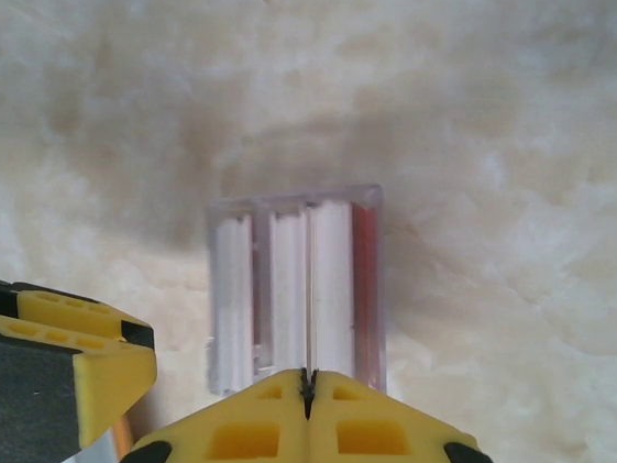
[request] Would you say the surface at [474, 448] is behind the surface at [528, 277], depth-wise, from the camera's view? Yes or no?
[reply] no
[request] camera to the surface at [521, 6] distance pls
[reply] approximately 21.6 cm
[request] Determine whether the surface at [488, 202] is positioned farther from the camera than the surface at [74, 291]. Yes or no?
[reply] no
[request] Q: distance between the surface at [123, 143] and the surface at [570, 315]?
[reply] approximately 29.9 cm
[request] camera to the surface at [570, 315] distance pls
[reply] approximately 20.6 cm
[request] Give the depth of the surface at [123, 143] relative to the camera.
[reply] approximately 31.2 cm
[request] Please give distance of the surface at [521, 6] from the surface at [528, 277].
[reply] approximately 13.6 cm
